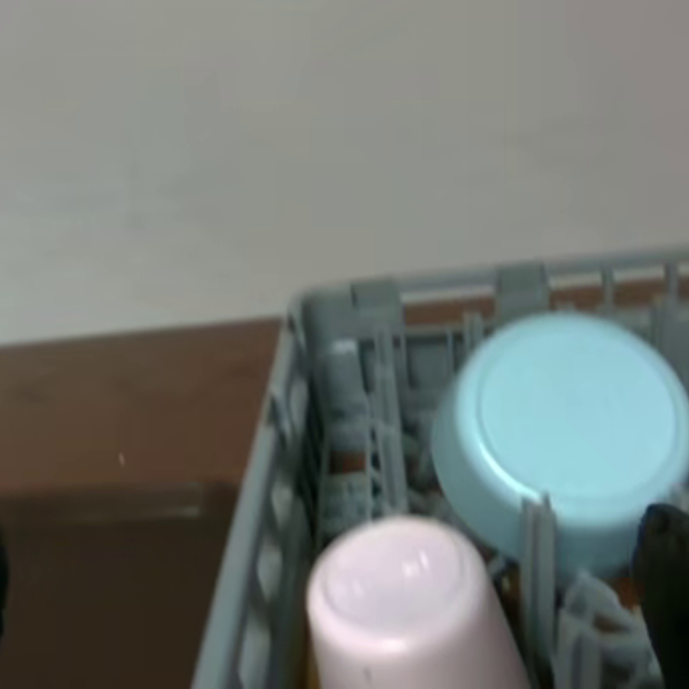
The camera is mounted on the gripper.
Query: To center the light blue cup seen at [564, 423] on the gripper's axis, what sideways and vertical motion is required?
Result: Move the gripper 0.107 m to the right and 0.076 m down.
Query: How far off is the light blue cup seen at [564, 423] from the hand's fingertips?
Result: Estimated at 0.204 m.
